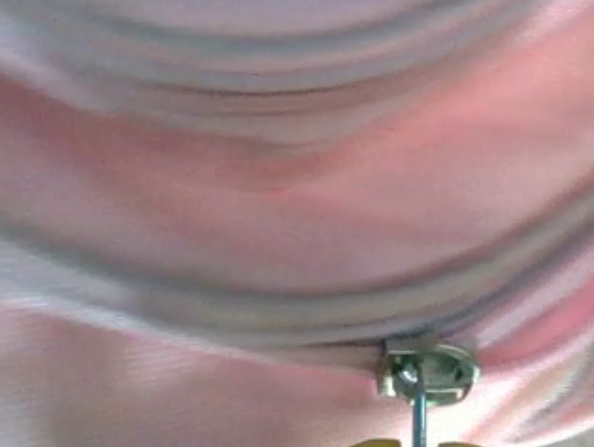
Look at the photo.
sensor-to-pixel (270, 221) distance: 12.9 centimeters.
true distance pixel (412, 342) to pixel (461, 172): 3.2 centimeters.
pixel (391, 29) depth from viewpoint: 11.9 centimeters.
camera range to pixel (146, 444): 14.3 centimeters.
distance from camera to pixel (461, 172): 12.8 centimeters.
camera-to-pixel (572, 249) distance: 13.0 centimeters.
